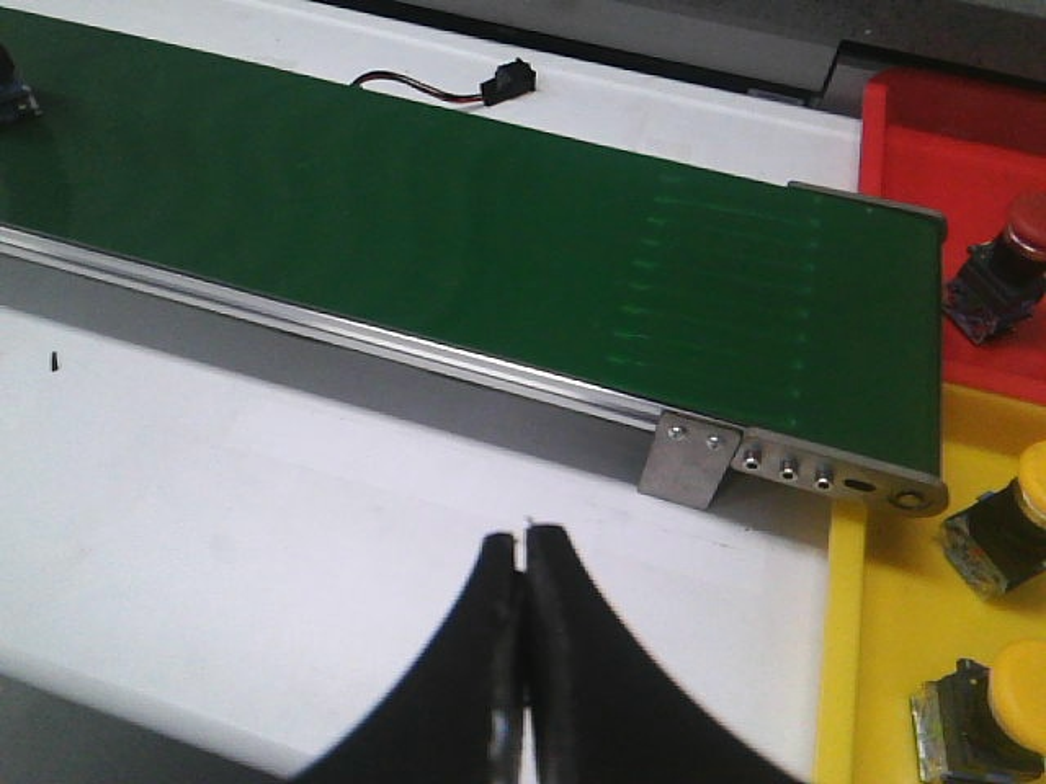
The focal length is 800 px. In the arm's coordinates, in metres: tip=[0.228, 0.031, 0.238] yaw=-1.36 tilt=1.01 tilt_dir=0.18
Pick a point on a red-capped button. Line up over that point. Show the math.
Red-capped button: at (1030, 208)
Going straight down, the gripper lands: below the image
Gap right in the image ≈ 0.251 m
Gap up in the image ≈ 0.253 m
Image right, in the arm's axes = (cos(yaw), sin(yaw)) = (cos(-1.36), sin(-1.36)) = (0.209, -0.978)
Image up, in the arm's axes = (-sin(yaw), cos(yaw)) = (0.978, 0.209)
Move = gap right · image right + gap up · image up = 0.251 · (0.209, -0.978) + 0.253 · (0.978, 0.209) = (0.300, -0.193) m
Goal = tip + move = (0.228, 0.031) + (0.300, -0.193) = (0.528, -0.162) m
Distance to move = √(0.300² + (-0.193)²) = 0.357 m
Already lined up (within 0.02 m)? 0.357 ≥ 0.02, so no
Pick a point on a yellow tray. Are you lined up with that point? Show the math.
Yellow tray: at (906, 616)
Going straight down, the gripper lands: below the image
Gap right in the image ≈ 0.171 m
Gap up in the image ≈ 0.082 m
Image right, in the arm's axes = (cos(yaw), sin(yaw)) = (cos(-1.36), sin(-1.36)) = (0.209, -0.978)
Image up, in the arm's axes = (-sin(yaw), cos(yaw)) = (0.978, 0.209)
Move = gap right · image right + gap up · image up = 0.171 · (0.209, -0.978) + 0.082 · (0.978, 0.209) = (0.116, -0.150) m
Goal = tip + move = (0.228, 0.031) + (0.116, -0.150) = (0.344, -0.119) m
Distance to move = √(0.116² + (-0.150)²) = 0.190 m
Lined up (within 0.02 m)? 0.190 ≥ 0.02, so no
